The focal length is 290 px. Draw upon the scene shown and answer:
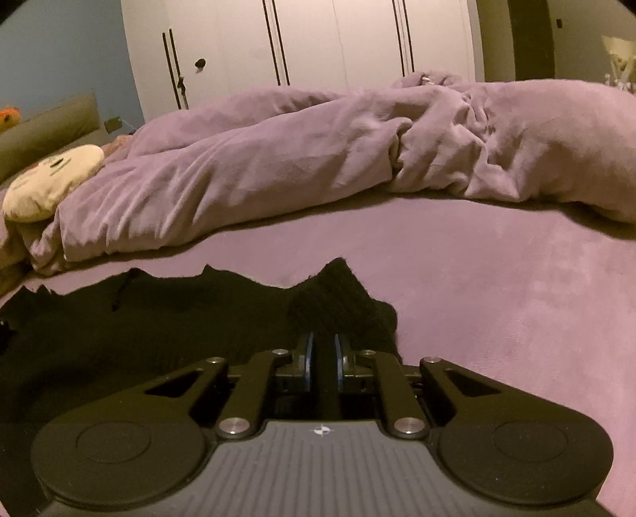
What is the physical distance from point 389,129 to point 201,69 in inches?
77.55

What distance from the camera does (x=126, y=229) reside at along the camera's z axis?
1.319 ft

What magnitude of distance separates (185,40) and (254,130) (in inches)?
77.51

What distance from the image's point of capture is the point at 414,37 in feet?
4.35

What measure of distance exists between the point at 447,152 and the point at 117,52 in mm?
2536

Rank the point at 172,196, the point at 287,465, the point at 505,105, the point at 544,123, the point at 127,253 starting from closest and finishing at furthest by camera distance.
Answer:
the point at 287,465 < the point at 544,123 < the point at 505,105 < the point at 172,196 < the point at 127,253

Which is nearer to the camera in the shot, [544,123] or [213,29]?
[544,123]

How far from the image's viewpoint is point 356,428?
5.7cm

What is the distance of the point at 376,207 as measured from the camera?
38.9 cm

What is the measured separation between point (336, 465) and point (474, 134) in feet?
1.44

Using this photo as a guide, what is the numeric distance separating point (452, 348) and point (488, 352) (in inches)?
1.09

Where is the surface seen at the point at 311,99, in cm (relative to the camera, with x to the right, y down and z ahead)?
(-2.4, -39.7, 62.4)

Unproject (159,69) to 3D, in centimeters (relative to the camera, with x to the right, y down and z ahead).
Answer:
(-121.8, -149.0, 162.4)

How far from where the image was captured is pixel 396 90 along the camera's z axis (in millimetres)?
384

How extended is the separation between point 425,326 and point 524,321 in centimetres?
8.3

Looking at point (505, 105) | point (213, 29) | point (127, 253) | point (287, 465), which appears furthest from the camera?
point (213, 29)

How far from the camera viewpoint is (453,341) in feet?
0.64

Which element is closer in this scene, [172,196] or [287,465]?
[287,465]

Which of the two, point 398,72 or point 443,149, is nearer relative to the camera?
point 443,149

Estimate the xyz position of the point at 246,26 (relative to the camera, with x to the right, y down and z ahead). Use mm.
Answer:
(-484, -1565, 1413)

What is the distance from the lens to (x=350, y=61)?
1.50 metres

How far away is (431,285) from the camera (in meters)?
0.25

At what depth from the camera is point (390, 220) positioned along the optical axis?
357 mm
